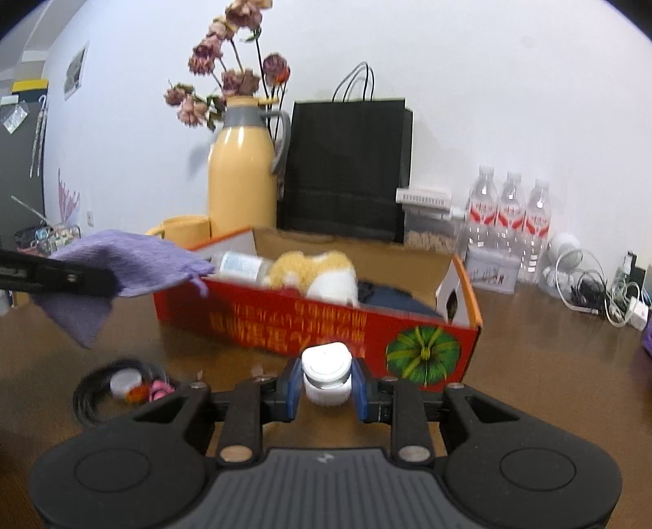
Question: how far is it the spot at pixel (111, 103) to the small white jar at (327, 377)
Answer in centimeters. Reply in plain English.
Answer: The 3D distance between the spot at pixel (111, 103) and the small white jar at (327, 377) comes to 160.5 cm.

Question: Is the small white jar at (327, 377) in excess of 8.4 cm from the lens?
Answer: Yes

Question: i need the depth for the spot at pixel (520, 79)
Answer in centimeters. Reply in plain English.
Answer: In this image, the depth of the spot at pixel (520, 79) is roughly 42.3 cm.

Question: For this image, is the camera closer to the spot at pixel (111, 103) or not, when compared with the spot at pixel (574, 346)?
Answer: No

